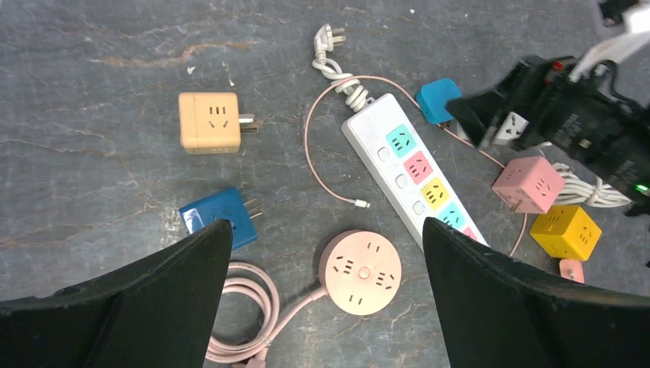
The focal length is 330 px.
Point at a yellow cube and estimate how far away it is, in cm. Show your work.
Position in the image: (565, 230)
Opposite edges: (547, 252), (586, 214)
Size in pixels = √((586 − 547)² + (252 − 214)²) = 54 px
Physical size ≈ 7.9 cm
Depth = focal length × physical size ÷ size in pixels = 330 × 7.9 ÷ 54 = 48.3 cm
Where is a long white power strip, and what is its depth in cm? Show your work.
Position in the image: (380, 132)
Opposite edges: (389, 200), (438, 168)
Size in pixels = √((438 − 389)² + (200 − 168)²) = 59 px
Physical size ≈ 8.0 cm
Depth = focal length × physical size ÷ size in pixels = 330 × 8.0 ÷ 59 = 44.7 cm
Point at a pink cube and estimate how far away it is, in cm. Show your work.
Position in the image: (529, 184)
Opposite edges: (513, 209), (546, 160)
Size in pixels = √((546 − 513)² + (209 − 160)²) = 59 px
Physical size ≈ 8.1 cm
Depth = focal length × physical size ÷ size in pixels = 330 × 8.1 ÷ 59 = 45.3 cm
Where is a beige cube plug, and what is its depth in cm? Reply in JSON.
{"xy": [213, 123], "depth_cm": 33.2}
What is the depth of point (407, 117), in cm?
43.2
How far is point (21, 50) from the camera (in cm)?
33.5
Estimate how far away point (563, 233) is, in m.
0.467
